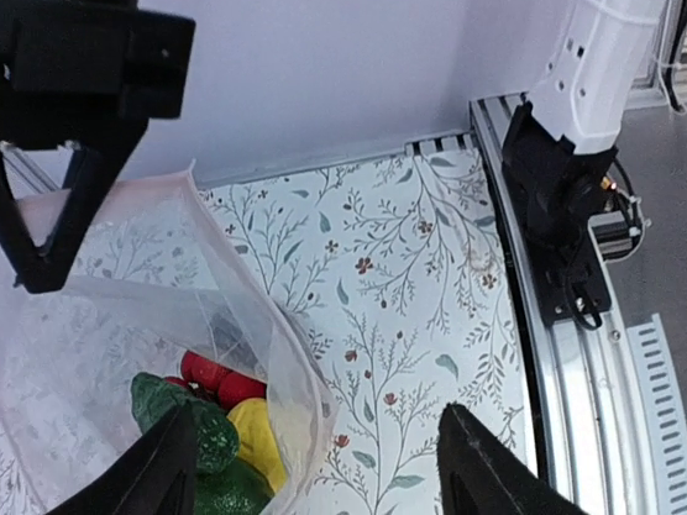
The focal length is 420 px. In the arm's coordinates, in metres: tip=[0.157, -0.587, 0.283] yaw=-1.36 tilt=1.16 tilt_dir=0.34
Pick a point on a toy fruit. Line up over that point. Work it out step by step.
Toy fruit: at (214, 453)
Where the gripper would land: (411, 478)
Error right in the image: about -0.081 m
Error up in the image: about 0.004 m
Image right, in the arm's axes = (cos(yaw), sin(yaw)) = (cos(-1.36), sin(-1.36)) = (0.209, -0.978)
Image up, in the arm's axes = (-sin(yaw), cos(yaw)) = (0.978, 0.209)
Move = error right * image right + error up * image up = -0.081 * (0.209, -0.978) + 0.004 * (0.978, 0.209) = (-0.013, 0.080) m
Target = tip + move = (0.157, -0.587) + (-0.013, 0.080) = (0.144, -0.507) m
Length of the move = sqrt((-0.013)^2 + 0.080^2) = 0.081 m
Lined up before moving (within 0.02 m)? 0.081 >= 0.02, so no
